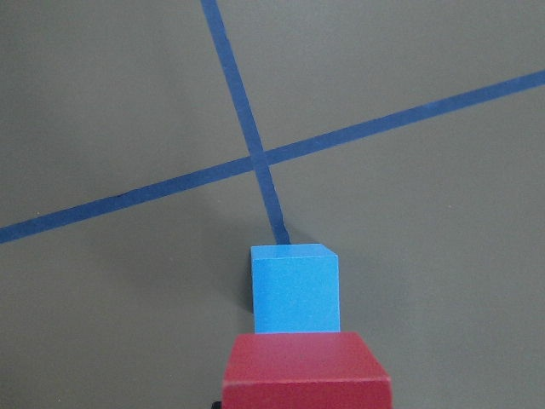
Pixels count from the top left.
[request] what is distance between the spot at [214, 267] and the spot at [70, 176]
Give it in metres.
[reply] 0.111
[request] Does the spot at [410, 222] fall at a range of less than 0.2 metres from the camera?
[reply] no
[request] Estimate the distance between the camera and the spot at [214, 267]. Give it in metres.
[reply] 0.269
